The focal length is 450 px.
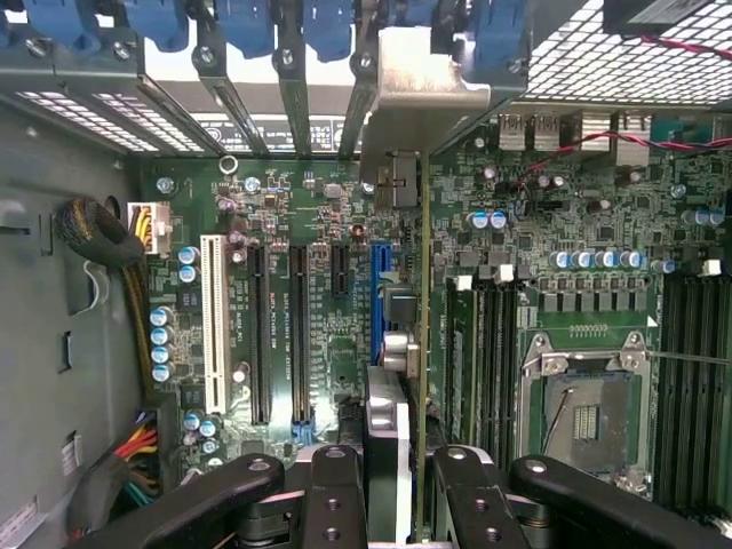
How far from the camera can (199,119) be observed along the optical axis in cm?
15.8

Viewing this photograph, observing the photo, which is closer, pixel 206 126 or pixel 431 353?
pixel 206 126

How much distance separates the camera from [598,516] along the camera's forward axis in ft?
0.278

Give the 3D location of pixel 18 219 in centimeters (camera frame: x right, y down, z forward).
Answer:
(-10.8, -1.9, 13.9)

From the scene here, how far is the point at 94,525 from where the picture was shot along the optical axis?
160 millimetres

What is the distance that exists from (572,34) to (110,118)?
149 millimetres

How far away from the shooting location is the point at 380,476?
0.379 feet

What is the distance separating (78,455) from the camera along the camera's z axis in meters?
0.172

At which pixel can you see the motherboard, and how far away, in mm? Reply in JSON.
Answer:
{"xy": [287, 219], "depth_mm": 226}

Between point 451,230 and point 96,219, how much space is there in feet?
0.524

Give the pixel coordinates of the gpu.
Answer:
(423, 344)

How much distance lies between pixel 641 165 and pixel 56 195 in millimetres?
248

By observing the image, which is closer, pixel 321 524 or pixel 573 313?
pixel 321 524

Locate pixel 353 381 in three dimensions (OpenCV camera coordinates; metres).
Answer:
(-0.006, 0.053, 0.235)

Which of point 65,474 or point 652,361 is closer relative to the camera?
point 65,474

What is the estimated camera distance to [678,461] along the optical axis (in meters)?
0.255

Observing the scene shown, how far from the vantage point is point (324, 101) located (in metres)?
0.139

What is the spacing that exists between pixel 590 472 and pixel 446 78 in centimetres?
24.1

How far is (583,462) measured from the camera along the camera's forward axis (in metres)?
0.249
